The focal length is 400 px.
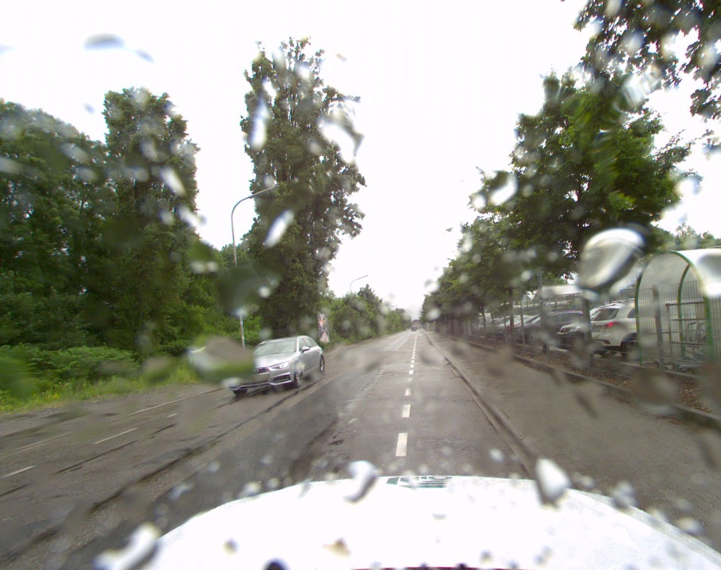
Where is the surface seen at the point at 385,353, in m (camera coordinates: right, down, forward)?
(1.54, 3.86, 22.33)

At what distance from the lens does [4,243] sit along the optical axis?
33.2 metres

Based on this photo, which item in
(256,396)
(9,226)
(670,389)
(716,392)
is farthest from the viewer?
(9,226)

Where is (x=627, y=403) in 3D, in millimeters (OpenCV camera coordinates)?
(4019, 1740, 5375)

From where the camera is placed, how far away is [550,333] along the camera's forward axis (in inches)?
384

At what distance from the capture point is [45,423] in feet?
35.3

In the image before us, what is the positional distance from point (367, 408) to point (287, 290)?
102ft

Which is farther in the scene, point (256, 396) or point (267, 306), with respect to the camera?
point (267, 306)

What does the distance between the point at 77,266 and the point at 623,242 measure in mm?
48952

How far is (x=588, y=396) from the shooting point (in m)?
6.16

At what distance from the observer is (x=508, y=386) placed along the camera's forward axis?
8122mm

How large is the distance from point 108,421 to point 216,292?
180 feet

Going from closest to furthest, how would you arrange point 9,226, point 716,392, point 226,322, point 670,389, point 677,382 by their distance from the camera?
1. point 716,392
2. point 670,389
3. point 677,382
4. point 9,226
5. point 226,322

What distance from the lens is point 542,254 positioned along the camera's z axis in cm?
932

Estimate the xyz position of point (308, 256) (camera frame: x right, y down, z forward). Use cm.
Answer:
(-416, -228, 3563)

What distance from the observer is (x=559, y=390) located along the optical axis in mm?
6942

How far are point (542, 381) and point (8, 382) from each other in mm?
30598

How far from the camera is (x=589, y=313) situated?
7450 mm

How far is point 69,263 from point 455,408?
4612 centimetres

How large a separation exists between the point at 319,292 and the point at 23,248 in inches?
840

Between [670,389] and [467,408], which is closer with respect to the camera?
[670,389]

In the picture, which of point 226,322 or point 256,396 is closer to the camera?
point 256,396

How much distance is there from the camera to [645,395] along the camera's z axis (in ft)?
17.1
